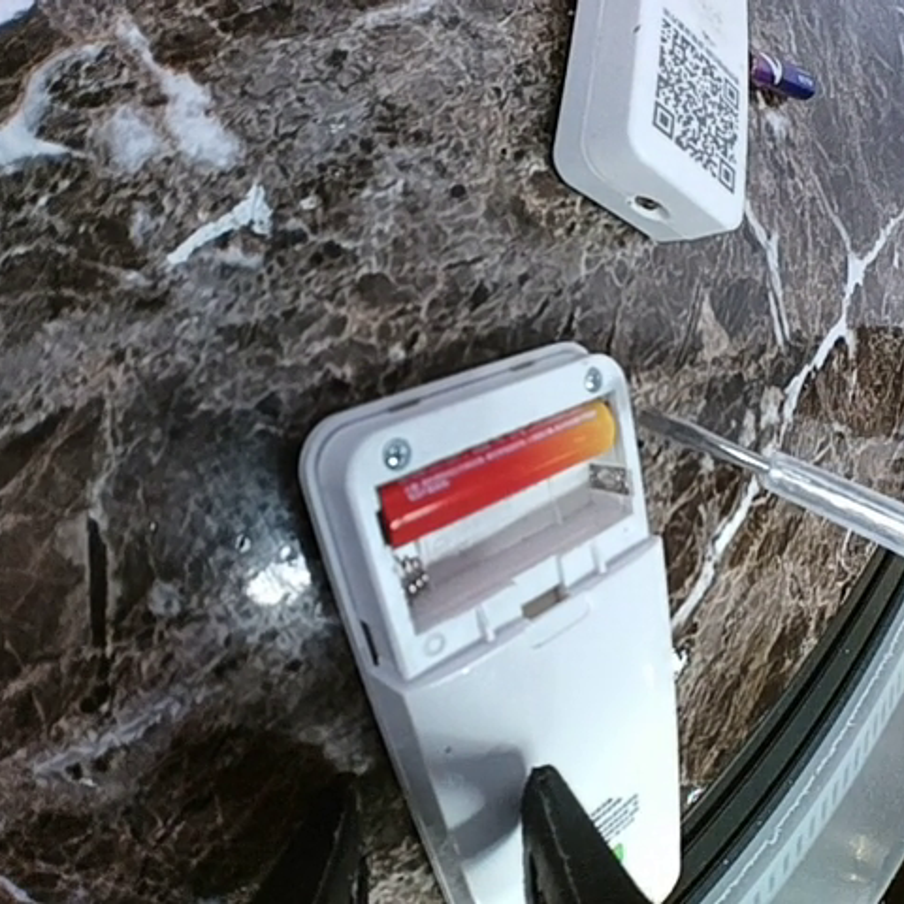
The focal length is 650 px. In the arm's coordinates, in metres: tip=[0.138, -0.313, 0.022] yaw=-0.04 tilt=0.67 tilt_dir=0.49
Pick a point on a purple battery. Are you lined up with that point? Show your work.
Purple battery: at (778, 76)
Where the gripper would land if lowered straight down: (445, 797)
Offset right in the picture ≈ 0.112 m
Offset up in the picture ≈ 0.150 m
Picture right, in the arm's axes = (cos(yaw), sin(yaw)) = (cos(-0.04), sin(-0.04)) = (0.999, -0.040)
Picture up, in the arm's axes = (-sin(yaw), cos(yaw)) = (0.040, 0.999)
Move = offset right × picture right + offset up × picture up = 0.112 × (0.999, -0.040) + 0.150 × (0.040, 0.999) = (0.118, 0.145) m
New position = tip + move = (0.138, -0.313) + (0.118, 0.145) = (0.256, -0.168) m
Length of the move = √(0.118² + 0.145²) = 0.187 m
Lined up (within 0.02 m)? 0.187 ≥ 0.02, so no
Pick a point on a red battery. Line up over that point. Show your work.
Red battery: at (422, 503)
Where the gripper would land if lowered straight down: (445, 797)
Offset right in the picture ≈ -0.005 m
Offset up in the picture ≈ 0.048 m
Picture right, in the arm's axes = (cos(yaw), sin(yaw)) = (cos(-0.04), sin(-0.04)) = (0.999, -0.040)
Picture up, in the arm's axes = (-sin(yaw), cos(yaw)) = (0.040, 0.999)
Move = offset right × picture right + offset up × picture up = -0.005 × (0.999, -0.040) + 0.048 × (0.040, 0.999) = (-0.003, 0.048) m
New position = tip + move = (0.138, -0.313) + (-0.003, 0.048) = (0.135, -0.265) m
Length of the move = √((-0.003)² + 0.048²) = 0.048 m
Lined up already (within 0.02 m)? 0.048 ≥ 0.02, so no
